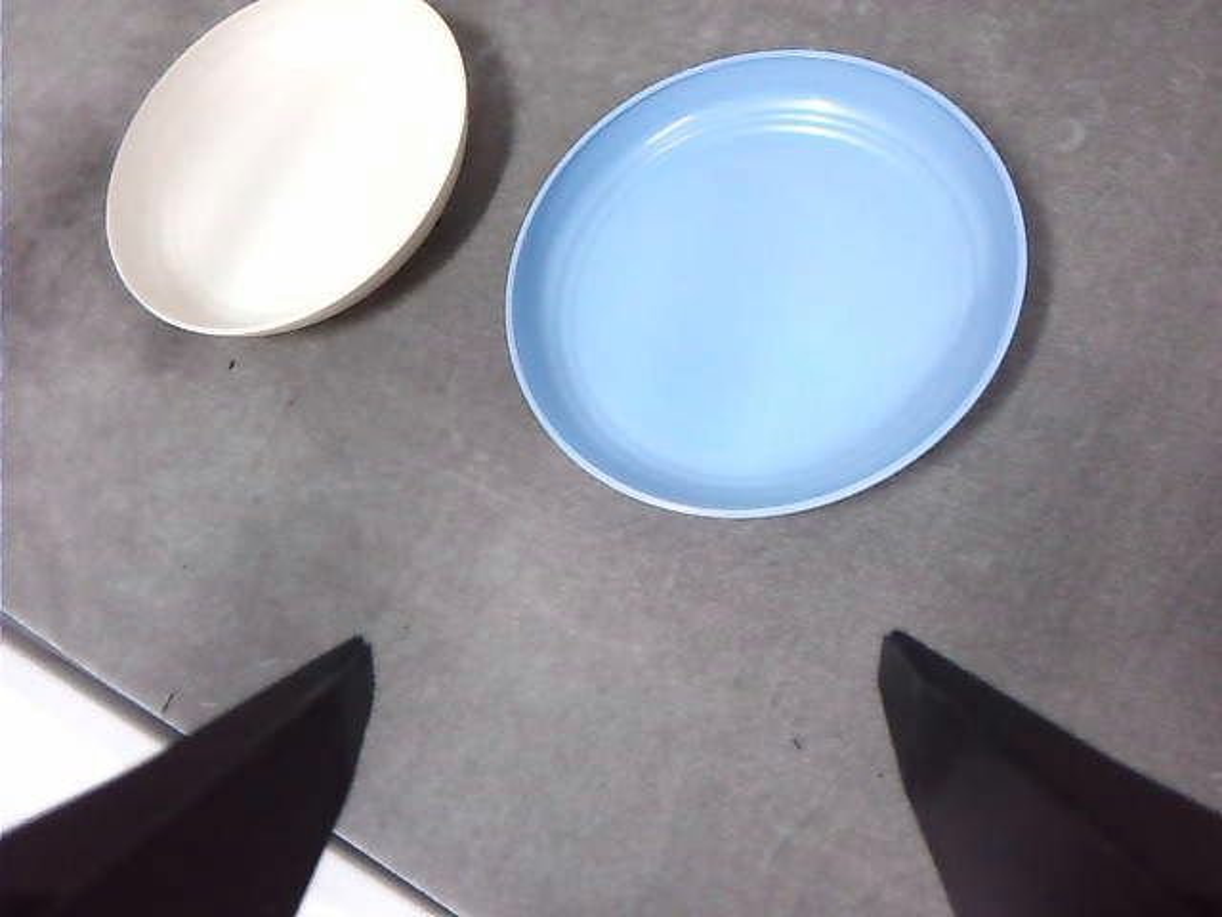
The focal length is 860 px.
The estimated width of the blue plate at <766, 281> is 19.9 cm.
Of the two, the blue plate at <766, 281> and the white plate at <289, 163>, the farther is the white plate.
